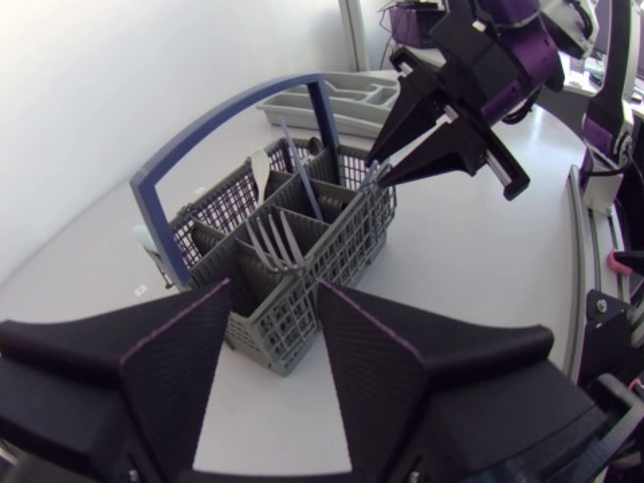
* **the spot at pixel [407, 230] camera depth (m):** 0.389
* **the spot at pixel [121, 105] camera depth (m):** 0.553
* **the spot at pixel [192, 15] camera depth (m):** 0.605
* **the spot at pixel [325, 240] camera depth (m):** 0.235
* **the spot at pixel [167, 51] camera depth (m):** 0.596
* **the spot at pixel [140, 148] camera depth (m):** 0.639
